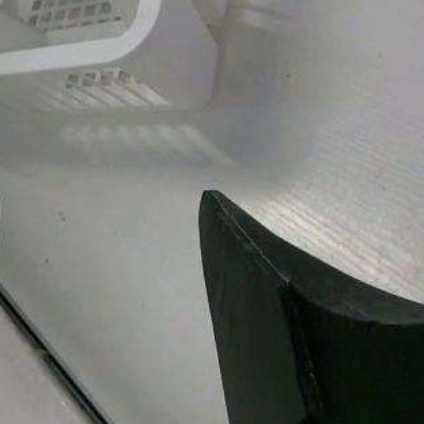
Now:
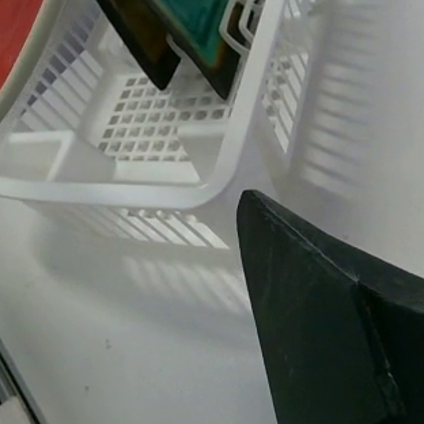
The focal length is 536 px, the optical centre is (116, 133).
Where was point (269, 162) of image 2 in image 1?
[202, 7]
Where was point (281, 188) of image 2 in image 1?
[217, 33]
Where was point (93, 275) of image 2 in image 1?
[39, 153]
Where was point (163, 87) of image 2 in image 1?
out of view
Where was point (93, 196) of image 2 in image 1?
[15, 65]
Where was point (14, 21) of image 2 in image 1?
moved
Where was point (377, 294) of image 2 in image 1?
on the gripper
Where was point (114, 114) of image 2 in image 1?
out of view
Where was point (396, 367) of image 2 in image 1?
on the gripper
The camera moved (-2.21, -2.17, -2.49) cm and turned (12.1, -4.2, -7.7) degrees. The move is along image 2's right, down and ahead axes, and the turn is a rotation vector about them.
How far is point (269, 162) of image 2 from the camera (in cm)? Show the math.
In image 1: (202, 7)
Lens distortion: small
With the camera's turn undone = (202, 7) rotated by (-12.1, 4.2, 7.7) degrees = (249, 136)
Parallax in y = 136 − 162 = -26 px
Pixels from centre = 136 − 133 = 3 px
Depth = (focal length × move down − pixels from centre × move ahead) / parallax = (536 × (-2.17) − 3 × (-2.49)) / (-26) = (-1163.12 − (-7.47)) / (-26) = -1155.65 / (-26) = 44.4 cm
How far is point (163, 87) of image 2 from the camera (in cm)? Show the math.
In image 1: out of view, so can't triangulate
Depth by eye ≈ 59.8 cm
